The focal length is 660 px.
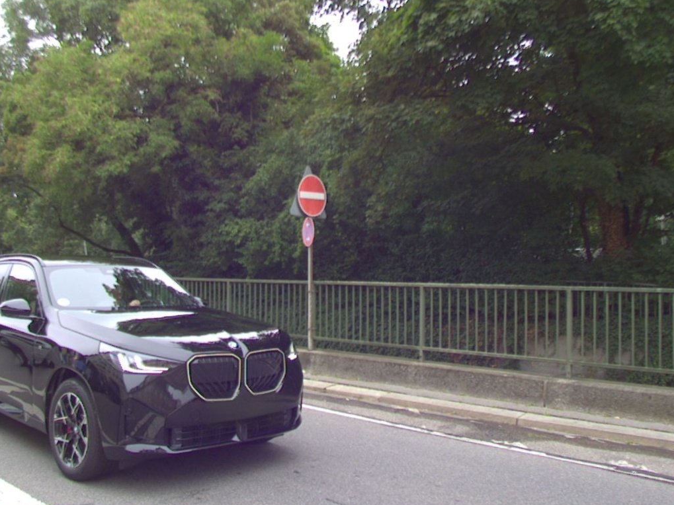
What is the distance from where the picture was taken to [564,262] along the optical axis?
1427 cm

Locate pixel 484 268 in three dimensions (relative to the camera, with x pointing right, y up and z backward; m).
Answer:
(3.16, -0.34, -14.74)

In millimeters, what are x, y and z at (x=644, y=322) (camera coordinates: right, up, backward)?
(5668, -1283, -12959)

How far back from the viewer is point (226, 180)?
62.7ft

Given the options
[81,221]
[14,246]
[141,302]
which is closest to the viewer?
[141,302]

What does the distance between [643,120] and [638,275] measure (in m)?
2.85

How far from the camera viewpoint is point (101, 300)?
6.68 meters

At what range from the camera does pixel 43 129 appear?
17.2 metres

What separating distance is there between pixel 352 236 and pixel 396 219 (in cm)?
126

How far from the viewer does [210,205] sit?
19215mm

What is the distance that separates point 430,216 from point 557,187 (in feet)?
9.23

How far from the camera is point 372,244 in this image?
52.8ft

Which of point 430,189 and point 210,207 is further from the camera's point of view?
point 210,207

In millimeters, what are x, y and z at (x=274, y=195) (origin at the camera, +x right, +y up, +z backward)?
(-1629, 1410, -16799)

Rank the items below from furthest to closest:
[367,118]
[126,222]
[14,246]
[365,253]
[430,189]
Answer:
[14,246] → [126,222] → [365,253] → [430,189] → [367,118]

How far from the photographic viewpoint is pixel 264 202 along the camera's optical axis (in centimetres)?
1824

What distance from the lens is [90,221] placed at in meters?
24.0

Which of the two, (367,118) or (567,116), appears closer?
(367,118)

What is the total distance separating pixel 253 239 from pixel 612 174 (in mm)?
10583

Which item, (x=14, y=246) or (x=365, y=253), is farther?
(x=14, y=246)

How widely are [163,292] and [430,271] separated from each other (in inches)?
393

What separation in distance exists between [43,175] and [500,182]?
1127 centimetres

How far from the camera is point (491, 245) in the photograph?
15347 millimetres
